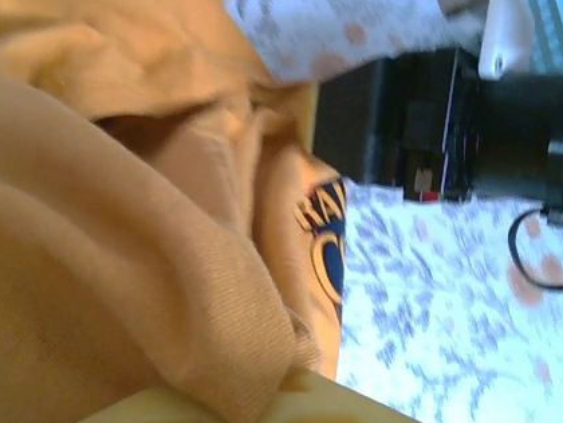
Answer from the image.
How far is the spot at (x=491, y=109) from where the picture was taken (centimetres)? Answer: ~22.4 cm.
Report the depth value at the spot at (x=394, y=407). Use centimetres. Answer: ~33.0 cm.
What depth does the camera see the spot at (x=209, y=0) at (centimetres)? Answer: ~31.2 cm.
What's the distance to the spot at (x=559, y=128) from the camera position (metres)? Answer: ~0.208 m.
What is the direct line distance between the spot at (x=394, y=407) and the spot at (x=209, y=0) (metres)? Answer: ~0.273 m.
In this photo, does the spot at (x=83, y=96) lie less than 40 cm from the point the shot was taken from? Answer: Yes.
